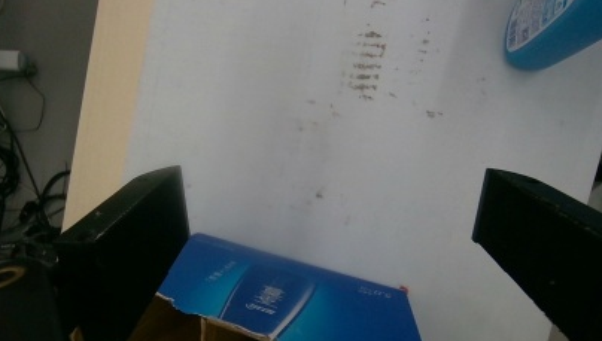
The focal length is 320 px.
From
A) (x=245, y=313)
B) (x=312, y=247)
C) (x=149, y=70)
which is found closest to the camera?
(x=245, y=313)

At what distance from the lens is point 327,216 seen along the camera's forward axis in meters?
0.358

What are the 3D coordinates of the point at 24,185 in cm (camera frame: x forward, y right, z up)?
(124.7, -108.2, -5.8)

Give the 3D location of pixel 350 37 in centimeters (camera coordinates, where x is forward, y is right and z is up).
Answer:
(34.7, 5.4, 14.3)

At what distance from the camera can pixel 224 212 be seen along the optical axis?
0.379 m

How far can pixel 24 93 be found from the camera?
1233 millimetres

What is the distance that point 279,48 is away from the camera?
0.361 meters

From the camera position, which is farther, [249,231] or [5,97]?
[5,97]

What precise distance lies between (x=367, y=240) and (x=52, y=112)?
4.491ft

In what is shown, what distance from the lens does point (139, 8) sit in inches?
15.92

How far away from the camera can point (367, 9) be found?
13.51 inches

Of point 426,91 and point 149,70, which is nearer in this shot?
point 426,91

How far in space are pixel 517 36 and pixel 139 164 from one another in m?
0.426

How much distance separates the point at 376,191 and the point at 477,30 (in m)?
0.192

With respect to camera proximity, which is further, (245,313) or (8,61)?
(8,61)

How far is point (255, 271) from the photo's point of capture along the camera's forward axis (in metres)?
0.306

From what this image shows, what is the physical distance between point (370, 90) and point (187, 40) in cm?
22.2

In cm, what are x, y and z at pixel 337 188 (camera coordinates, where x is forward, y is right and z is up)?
(35.5, 4.0, -2.0)

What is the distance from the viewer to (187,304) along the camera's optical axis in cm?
22.0

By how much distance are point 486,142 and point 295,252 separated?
0.232m

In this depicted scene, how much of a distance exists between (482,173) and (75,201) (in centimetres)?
50.5

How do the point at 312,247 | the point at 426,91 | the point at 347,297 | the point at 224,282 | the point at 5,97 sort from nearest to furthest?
the point at 224,282, the point at 347,297, the point at 426,91, the point at 312,247, the point at 5,97

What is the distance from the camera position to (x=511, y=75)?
0.322 metres
